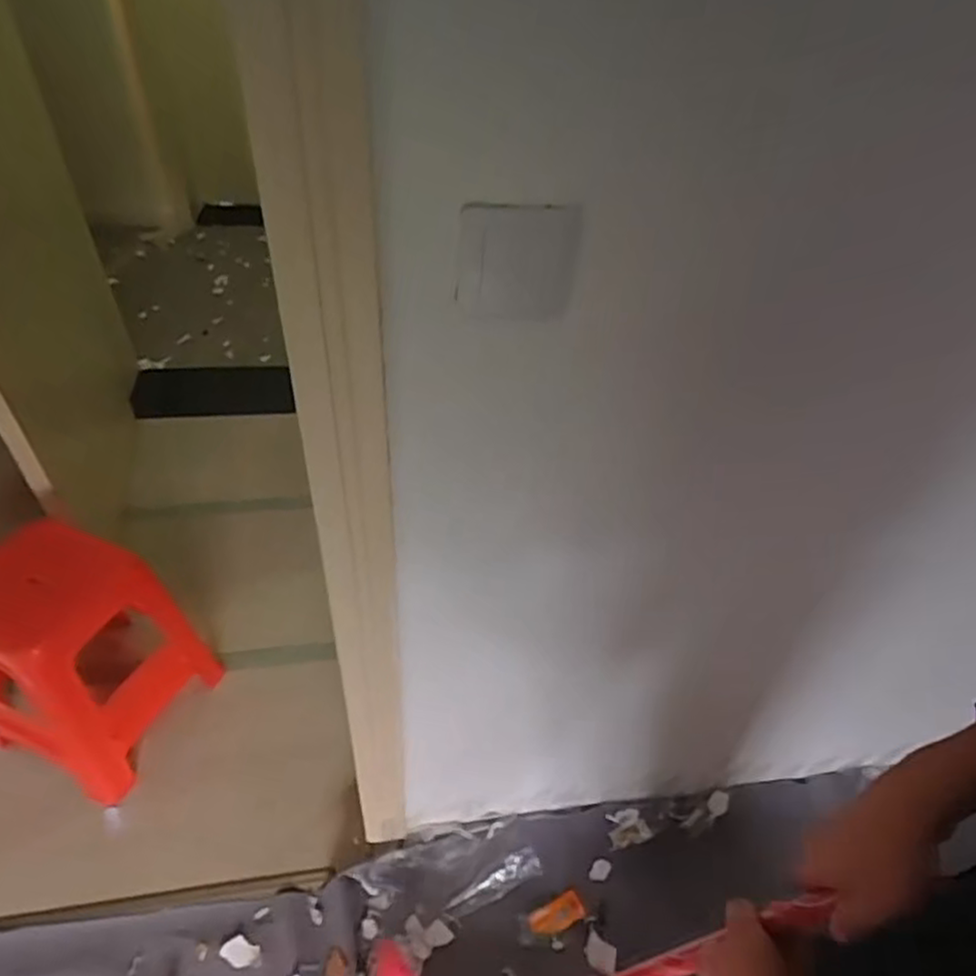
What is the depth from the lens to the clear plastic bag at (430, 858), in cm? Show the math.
Edge pixels: (368, 906), (528, 847)
Real size across the view ≈ 32.8 cm
Size in pixels = √((528 - 368)² + (906 - 847)²) = 171 px
Focal length ≈ 670 px
Distance from the camera = focal length · real size / size in pixels = 670 · 32.8 / 171 = 128.5 cm
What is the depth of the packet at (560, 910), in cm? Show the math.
Edge pixels: (530, 931), (582, 900)
Real size across the view ≈ 11.5 cm
Size in pixels = √((582 - 530)² + (931 - 900)²) = 61 px
Distance from the camera = focal length · real size / size in pixels = 670 · 11.5 / 61 = 126.3 cm
